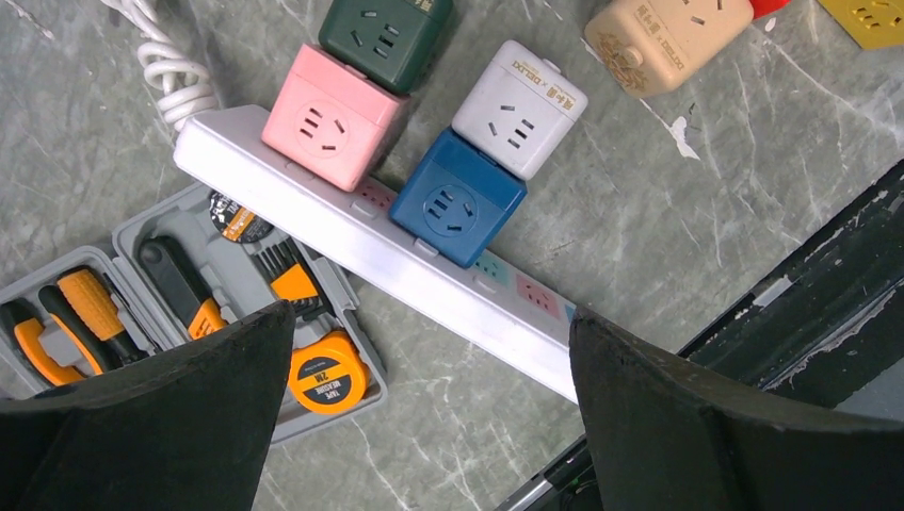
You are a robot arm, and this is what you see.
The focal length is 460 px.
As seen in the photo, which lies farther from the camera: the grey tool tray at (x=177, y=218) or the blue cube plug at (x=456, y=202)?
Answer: grey tool tray
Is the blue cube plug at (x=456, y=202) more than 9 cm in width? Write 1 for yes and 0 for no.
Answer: 0
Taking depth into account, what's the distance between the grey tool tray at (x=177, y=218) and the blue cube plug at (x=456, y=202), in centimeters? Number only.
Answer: 21.4
